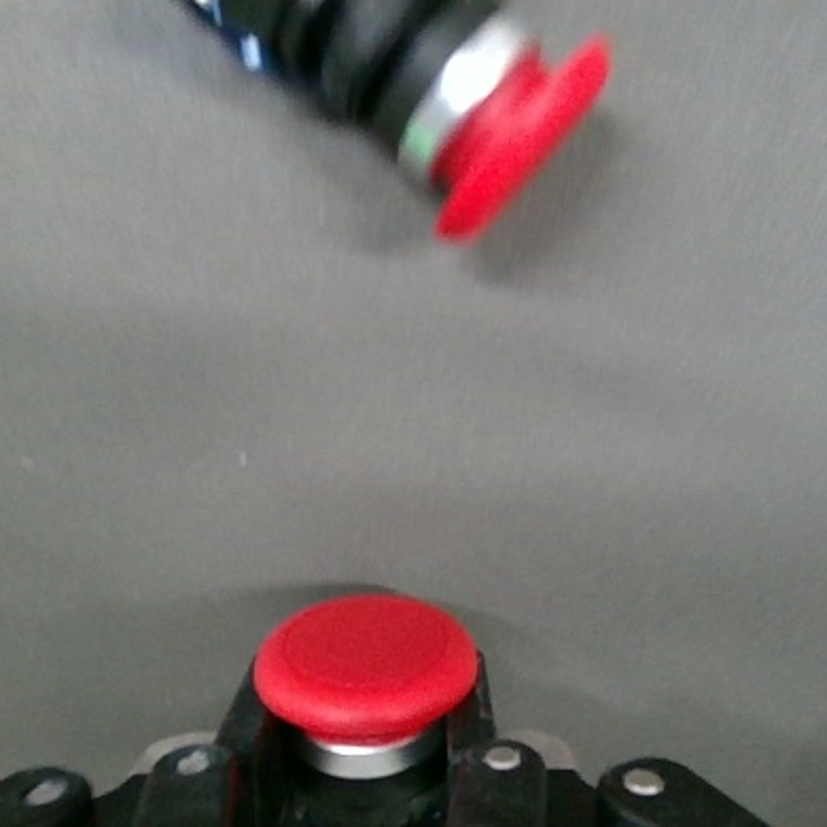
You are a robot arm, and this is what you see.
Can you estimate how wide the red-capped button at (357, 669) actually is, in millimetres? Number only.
37
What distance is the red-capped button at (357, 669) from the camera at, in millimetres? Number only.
132
